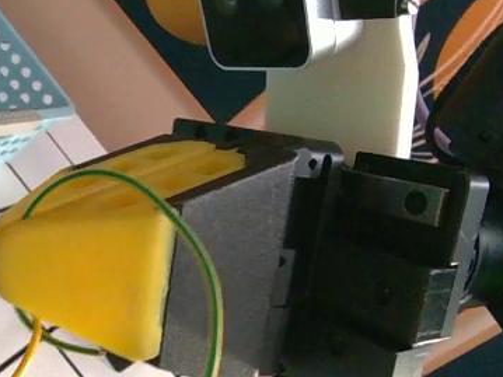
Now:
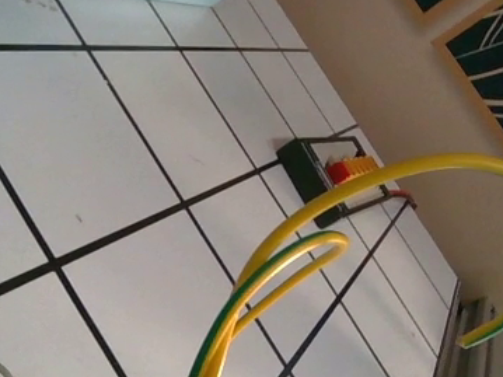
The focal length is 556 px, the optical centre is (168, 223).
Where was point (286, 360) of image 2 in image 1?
out of view
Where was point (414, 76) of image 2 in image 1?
hidden
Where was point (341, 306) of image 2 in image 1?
out of view
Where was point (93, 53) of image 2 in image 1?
out of view
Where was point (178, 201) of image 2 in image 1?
out of view
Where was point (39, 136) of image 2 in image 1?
out of view
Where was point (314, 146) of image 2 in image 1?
hidden
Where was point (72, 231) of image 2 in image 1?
out of view
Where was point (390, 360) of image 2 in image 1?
out of view
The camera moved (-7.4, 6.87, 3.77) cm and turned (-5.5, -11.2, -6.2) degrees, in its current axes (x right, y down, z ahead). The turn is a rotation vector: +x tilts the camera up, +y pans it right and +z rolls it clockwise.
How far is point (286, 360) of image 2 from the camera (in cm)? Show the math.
Same point in image 1: out of view, so can't triangulate
Estimated depth ≈ 28.8 cm
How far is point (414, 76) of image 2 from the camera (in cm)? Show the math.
Same point in image 1: hidden, so can't triangulate
Estimated depth ≈ 63.4 cm
